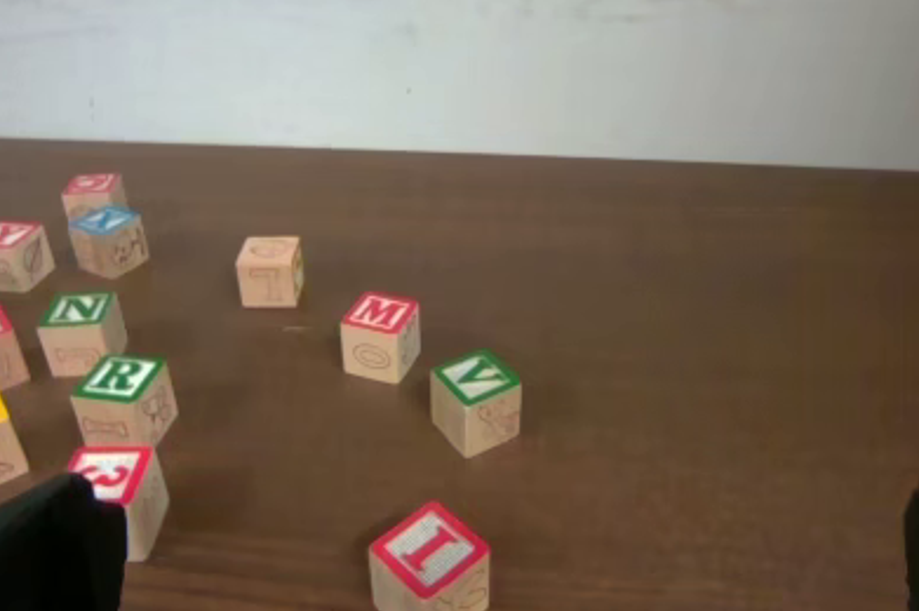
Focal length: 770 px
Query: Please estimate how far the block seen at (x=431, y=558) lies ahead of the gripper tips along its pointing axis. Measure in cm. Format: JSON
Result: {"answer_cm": 11.6}
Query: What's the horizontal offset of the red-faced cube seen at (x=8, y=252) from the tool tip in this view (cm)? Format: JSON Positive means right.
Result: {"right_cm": -26.5}
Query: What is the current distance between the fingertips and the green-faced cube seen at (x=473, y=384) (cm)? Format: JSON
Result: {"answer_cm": 24.0}
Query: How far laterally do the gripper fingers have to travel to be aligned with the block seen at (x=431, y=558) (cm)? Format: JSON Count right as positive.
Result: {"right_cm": -1.5}
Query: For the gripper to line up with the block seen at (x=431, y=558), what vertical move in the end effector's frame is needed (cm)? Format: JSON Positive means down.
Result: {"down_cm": 13.1}
